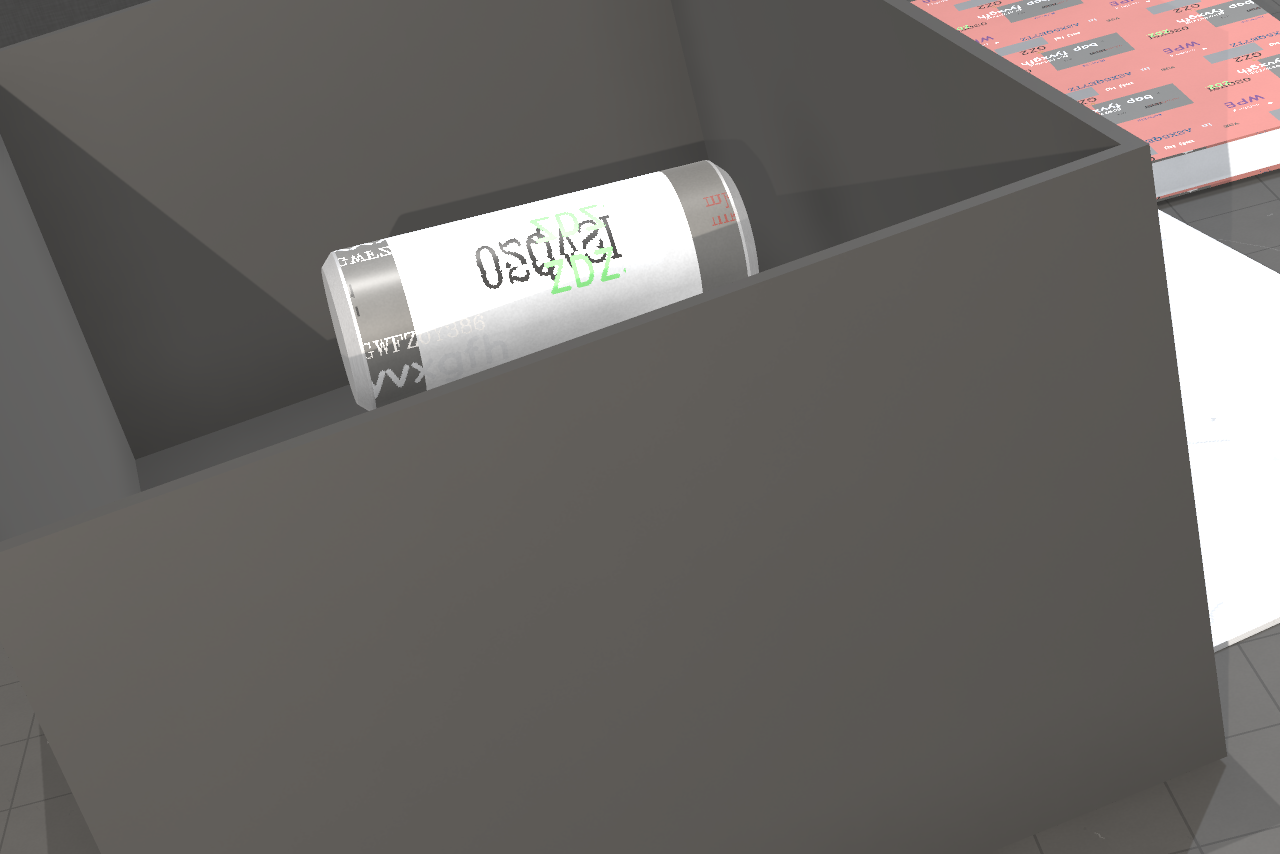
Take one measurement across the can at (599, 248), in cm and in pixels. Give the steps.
Actual size ≈ 13.5 cm
Opposite edges: (336, 336), (741, 201)
Size in the image = √((741 − 336)² + (336 − 201)²) = 427 px
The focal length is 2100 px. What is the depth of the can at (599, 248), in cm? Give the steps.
Distance = focal length × actual size ÷ size in the image = 2100 × 13.5 ÷ 427 = 66.4 cm
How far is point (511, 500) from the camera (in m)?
0.440
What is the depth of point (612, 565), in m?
0.454
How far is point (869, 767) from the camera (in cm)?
49.8
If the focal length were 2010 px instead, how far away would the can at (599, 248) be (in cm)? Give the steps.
Distance = focal length × actual size ÷ size in the image = 2010 × 13.5 ÷ 427 = 63.5 cm
